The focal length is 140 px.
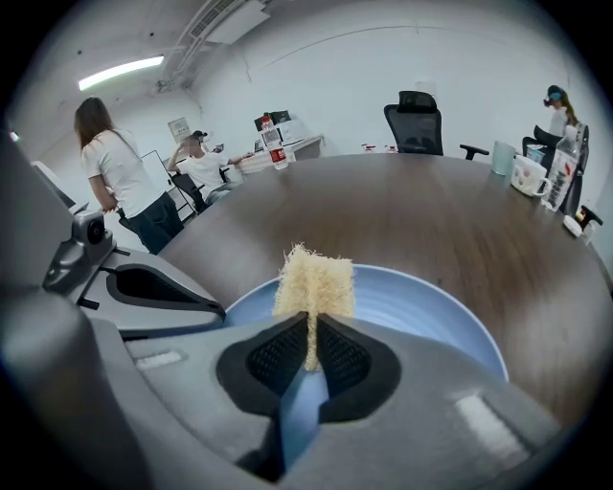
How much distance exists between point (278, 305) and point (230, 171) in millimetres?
2404

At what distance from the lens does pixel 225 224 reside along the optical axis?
0.349m

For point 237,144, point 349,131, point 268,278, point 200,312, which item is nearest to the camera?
point 200,312

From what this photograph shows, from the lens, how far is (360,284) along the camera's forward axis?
122mm

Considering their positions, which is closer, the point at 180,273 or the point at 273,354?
the point at 273,354

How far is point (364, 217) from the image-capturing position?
23.2 centimetres

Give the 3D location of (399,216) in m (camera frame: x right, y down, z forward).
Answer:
(0.151, -0.036, 0.213)

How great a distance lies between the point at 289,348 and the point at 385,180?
1.238 ft

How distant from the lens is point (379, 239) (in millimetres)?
189

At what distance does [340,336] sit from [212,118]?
15.832 feet

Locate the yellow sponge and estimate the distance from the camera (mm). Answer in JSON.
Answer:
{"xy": [313, 284], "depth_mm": 120}

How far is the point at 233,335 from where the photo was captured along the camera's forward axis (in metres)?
0.061

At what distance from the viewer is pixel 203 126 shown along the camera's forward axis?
2.887 metres

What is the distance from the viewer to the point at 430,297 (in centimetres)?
9.0

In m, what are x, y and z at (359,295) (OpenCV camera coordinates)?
(0.047, 0.051, 0.122)

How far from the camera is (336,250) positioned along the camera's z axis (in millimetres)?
196

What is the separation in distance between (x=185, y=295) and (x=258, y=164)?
2.186m

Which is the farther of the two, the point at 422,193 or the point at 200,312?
the point at 422,193
